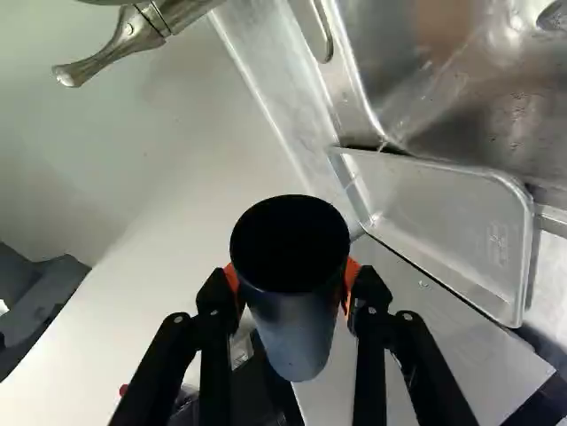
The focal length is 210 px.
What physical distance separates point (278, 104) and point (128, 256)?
40.3 cm

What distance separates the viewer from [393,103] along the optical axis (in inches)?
11.09

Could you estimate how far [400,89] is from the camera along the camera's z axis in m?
0.277

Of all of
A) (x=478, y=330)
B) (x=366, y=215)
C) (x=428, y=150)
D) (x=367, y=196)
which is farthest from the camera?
(x=366, y=215)

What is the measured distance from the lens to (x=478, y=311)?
0.294 m

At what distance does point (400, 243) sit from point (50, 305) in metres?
0.583

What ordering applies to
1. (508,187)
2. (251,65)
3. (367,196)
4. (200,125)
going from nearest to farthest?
(508,187) < (251,65) < (200,125) < (367,196)

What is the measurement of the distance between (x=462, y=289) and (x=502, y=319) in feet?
0.189

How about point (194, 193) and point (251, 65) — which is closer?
point (251, 65)

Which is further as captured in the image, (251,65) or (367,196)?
(367,196)

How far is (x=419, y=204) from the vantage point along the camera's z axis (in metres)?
0.310

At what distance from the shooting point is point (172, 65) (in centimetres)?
31.9

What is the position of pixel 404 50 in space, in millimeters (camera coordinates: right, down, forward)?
(142, -215, 262)

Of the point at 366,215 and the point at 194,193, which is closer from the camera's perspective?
the point at 194,193

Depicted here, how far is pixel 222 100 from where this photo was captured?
0.360 m

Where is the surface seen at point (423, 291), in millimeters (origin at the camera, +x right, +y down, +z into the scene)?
(220, 117, 350)

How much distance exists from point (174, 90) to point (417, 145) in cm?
36.6

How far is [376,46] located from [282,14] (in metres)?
0.161

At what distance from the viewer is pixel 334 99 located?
33.7 cm

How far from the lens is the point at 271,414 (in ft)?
1.129

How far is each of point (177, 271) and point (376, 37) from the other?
52.1cm

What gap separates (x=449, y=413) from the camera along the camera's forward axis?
0.250 ft

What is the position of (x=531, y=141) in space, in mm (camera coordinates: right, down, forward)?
(238, -79, 201)
